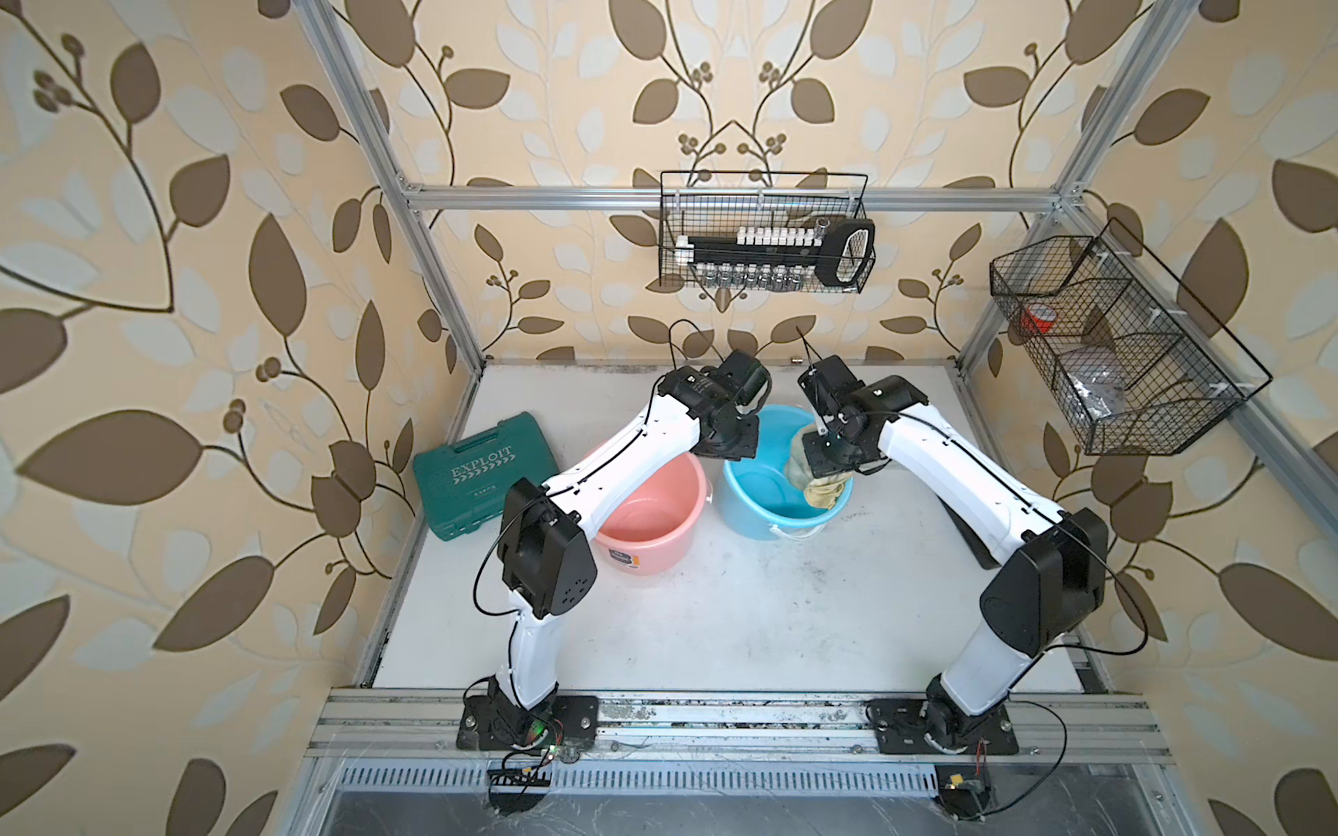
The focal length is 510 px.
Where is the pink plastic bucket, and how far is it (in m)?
(651, 534), 0.762 m
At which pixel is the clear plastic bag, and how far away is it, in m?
(1101, 389), 0.738 m
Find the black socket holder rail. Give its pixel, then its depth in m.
(842, 249), 0.850 m
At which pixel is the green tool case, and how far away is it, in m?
(463, 485), 0.961 m
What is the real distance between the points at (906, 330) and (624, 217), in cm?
68.2
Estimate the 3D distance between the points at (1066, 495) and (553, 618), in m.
0.94
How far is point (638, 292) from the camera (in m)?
1.10
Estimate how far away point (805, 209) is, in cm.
93.0
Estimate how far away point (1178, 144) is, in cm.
73.3
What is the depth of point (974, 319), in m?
1.17
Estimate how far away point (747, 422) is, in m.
0.76
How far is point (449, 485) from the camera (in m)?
0.96
